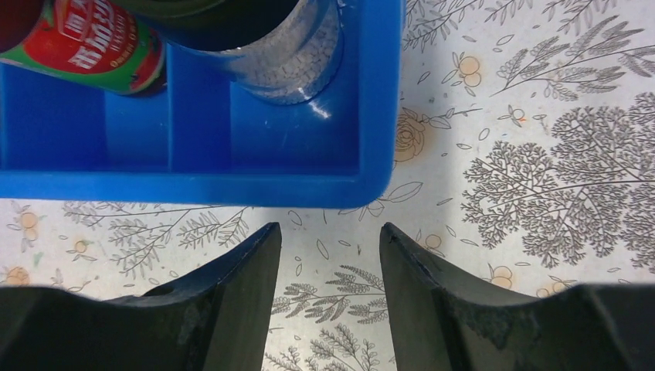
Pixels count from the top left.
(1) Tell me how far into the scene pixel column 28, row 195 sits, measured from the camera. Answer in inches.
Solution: It's 4.9 inches away.
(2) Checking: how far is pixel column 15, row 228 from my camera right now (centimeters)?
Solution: Depth: 22.9 centimeters.
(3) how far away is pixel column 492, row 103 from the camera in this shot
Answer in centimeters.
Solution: Approximately 17.8 centimeters.
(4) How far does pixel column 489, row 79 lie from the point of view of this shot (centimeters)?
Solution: About 17.8 centimeters.
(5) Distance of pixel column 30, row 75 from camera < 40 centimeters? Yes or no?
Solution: yes
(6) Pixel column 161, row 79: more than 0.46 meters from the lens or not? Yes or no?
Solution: no
